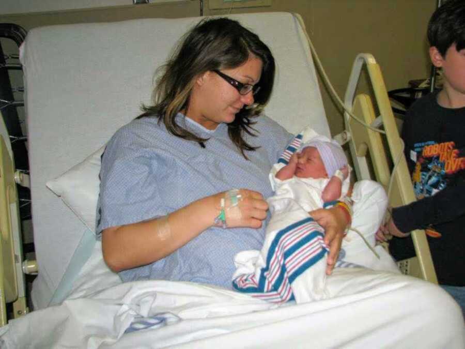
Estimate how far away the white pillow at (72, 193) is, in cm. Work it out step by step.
Endpoints: (102, 146), (93, 232)
Physical size ~ 31.5 cm
Size in pixels = sqrt((102 - 93)**2 + (232 - 146)**2) = 86 px
Focal length ~ 430 px
Depth = focal length * physical size / size in pixels = 430 * 31.5 / 86 = 157.5 cm
